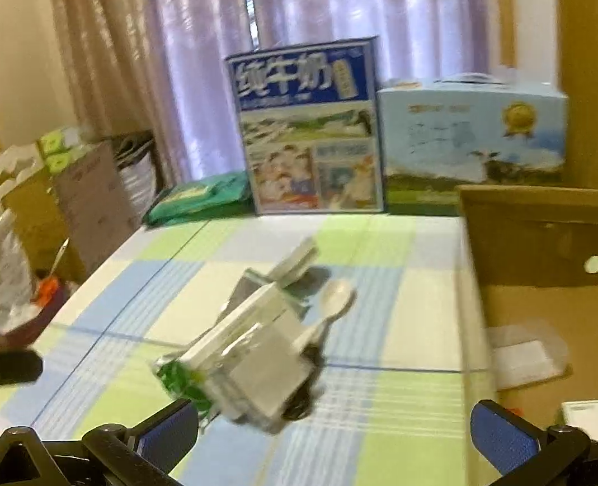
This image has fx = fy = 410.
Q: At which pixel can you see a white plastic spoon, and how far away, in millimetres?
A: [330, 307], 475 mm
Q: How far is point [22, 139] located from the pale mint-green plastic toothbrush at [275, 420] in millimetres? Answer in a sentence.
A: This image doesn't seem to have a pale mint-green plastic toothbrush in it.
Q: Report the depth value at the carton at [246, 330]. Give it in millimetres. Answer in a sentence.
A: Relative to the camera, the carton at [246, 330] sits at a depth of 371 mm.
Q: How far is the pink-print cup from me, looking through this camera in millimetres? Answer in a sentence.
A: This image doesn't seem to have a pink-print cup in it.
